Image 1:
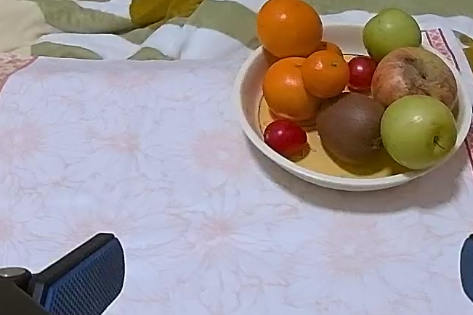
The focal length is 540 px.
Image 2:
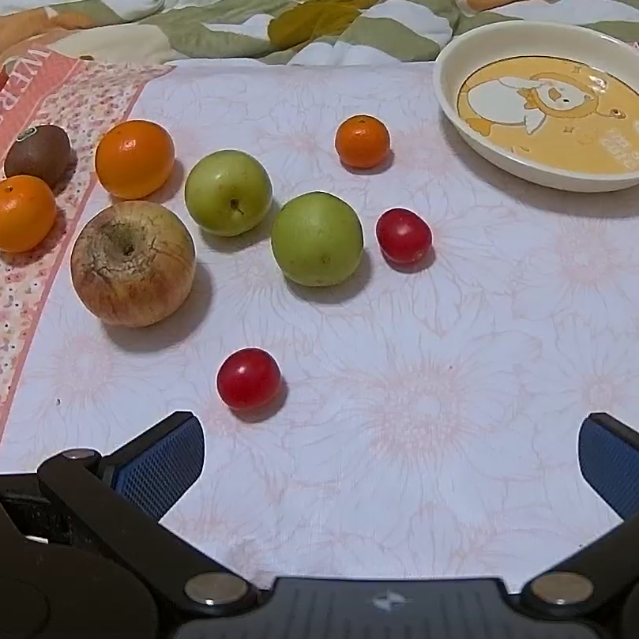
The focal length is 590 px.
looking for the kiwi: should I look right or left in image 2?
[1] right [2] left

[2]

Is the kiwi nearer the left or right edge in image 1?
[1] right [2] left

[1]

